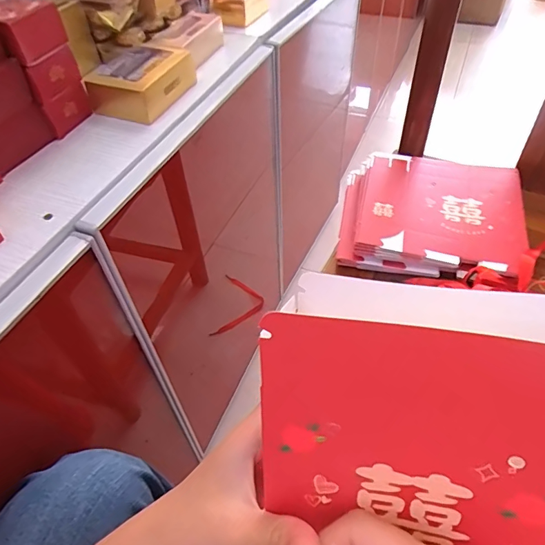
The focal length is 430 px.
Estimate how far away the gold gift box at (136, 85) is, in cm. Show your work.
Edges: (83, 79), (197, 79)
Actual size ~ 12.3 cm
Apparent size = 197 - 83 = 114 px
Depth = focal length * actual size / apparent size = 430 * 12.3 / 114 = 46.4 cm
